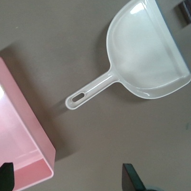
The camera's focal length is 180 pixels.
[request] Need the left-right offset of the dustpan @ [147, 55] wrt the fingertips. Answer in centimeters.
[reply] 17.4 cm to the right
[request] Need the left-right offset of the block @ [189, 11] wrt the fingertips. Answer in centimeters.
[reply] 25.5 cm to the right
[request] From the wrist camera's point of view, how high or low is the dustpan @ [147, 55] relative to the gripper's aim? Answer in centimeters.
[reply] 15.6 cm up
